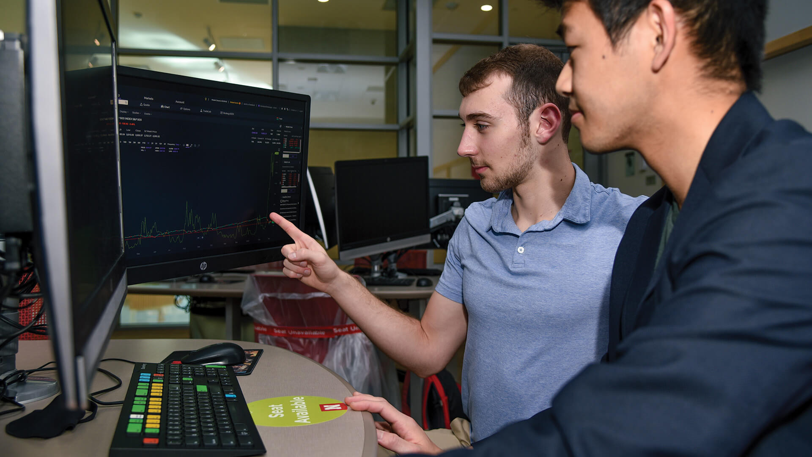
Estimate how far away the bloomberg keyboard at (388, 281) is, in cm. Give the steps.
Opposite edges: (365, 281), (414, 281)
Real size ≈ 24.1 cm
Size in the image = 414 - 365 = 49 px
Focal length ≈ 530 px
Distance = focal length × real size / size in the image = 530 × 24.1 / 49 = 260.7 cm
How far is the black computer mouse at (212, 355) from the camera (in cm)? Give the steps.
Opposite edges: (182, 357), (244, 360)
Real size ≈ 12.3 cm
Size in the image = √((244 - 182)² + (360 - 357)²) = 62 px
Distance = focal length × real size / size in the image = 530 × 12.3 / 62 = 105.1 cm
